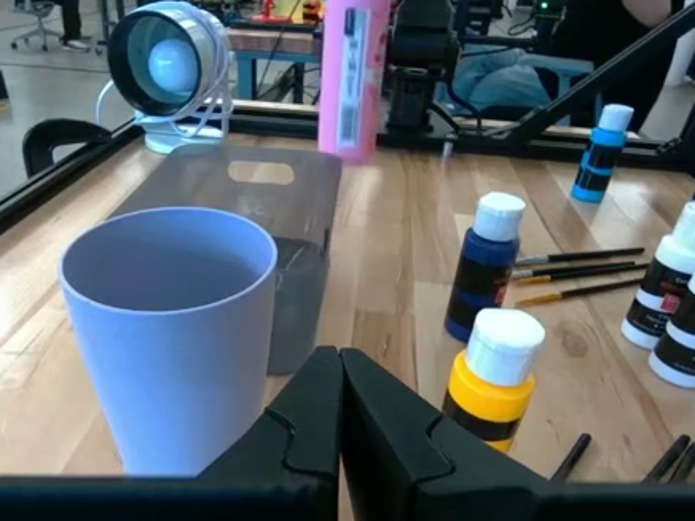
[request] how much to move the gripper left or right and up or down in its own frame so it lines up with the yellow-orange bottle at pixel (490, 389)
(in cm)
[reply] right by 6.9 and down by 5.3
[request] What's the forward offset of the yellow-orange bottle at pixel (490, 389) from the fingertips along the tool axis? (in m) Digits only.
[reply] 0.086
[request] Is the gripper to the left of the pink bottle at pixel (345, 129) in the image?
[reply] Yep.
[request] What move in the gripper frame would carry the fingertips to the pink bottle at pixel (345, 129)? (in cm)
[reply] right by 3.1, up by 3.6 and forward by 34.6
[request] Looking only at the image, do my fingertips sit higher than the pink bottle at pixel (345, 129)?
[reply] Nope.
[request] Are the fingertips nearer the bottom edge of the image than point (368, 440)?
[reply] Nope.
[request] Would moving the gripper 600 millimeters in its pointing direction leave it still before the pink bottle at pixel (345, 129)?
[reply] Nope.
